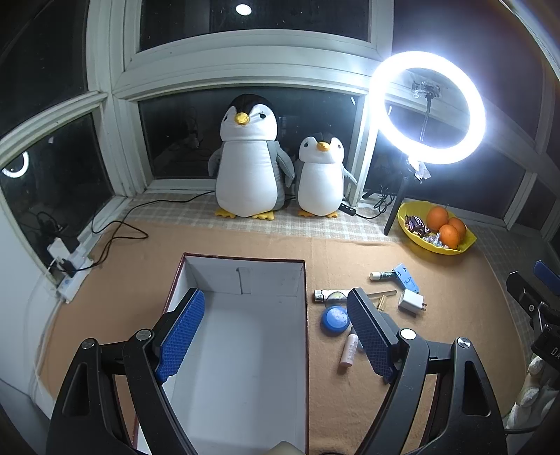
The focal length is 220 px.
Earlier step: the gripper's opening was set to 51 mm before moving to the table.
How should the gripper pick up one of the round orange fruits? Gently, without squeezing hard
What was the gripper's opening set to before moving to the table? The gripper's opening was set to 51 mm.
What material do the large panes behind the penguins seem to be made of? Glass
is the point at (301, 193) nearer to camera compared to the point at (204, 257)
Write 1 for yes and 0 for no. 0
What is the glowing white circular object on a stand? A ring light
